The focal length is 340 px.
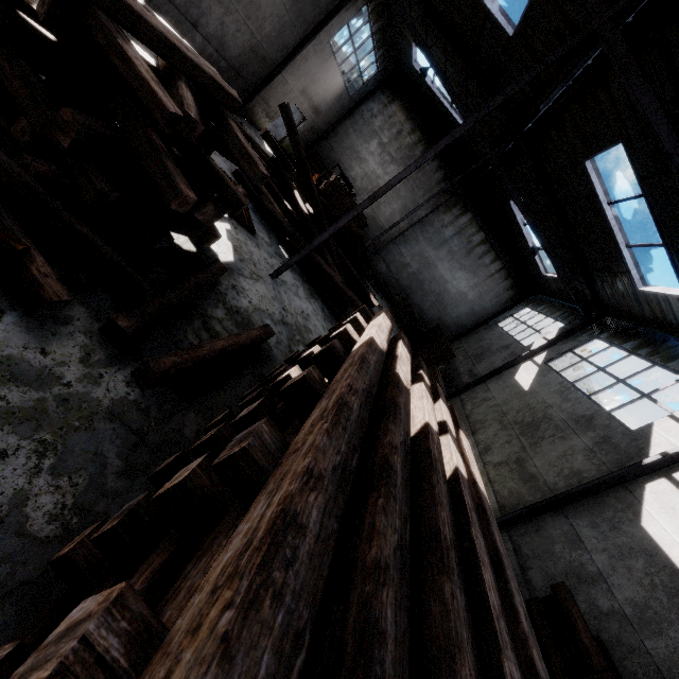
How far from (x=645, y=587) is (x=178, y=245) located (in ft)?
30.5

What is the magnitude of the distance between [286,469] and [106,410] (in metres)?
2.36

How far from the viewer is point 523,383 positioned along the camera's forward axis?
43.3 feet

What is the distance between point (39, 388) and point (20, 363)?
0.77 feet

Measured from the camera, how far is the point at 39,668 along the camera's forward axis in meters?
0.68

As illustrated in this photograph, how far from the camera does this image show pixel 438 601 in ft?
5.45

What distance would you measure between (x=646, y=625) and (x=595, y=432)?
4747 mm

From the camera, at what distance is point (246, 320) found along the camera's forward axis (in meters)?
5.70

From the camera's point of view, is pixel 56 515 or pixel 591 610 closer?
pixel 56 515

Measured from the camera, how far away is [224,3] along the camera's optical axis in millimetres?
10266

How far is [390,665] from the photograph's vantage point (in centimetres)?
106

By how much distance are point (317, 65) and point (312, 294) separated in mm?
12632

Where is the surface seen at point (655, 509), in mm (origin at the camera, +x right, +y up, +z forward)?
(6021, -3248, 6477)

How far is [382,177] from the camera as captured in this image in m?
21.6

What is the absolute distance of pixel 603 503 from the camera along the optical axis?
7.20 meters

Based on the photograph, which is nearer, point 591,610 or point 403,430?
point 403,430

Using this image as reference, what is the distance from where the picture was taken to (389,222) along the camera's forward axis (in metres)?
22.2

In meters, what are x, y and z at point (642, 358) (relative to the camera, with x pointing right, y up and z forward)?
(9.33, -0.57, 10.46)

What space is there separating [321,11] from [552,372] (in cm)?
1612

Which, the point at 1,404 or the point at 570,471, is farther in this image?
the point at 570,471

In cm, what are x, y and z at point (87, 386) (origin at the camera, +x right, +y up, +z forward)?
(-213, -40, 287)

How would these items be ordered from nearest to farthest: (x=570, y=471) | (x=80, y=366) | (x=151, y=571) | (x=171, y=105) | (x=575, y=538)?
1. (x=151, y=571)
2. (x=80, y=366)
3. (x=171, y=105)
4. (x=575, y=538)
5. (x=570, y=471)

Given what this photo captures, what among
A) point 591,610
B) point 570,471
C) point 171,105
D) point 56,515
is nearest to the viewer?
point 56,515
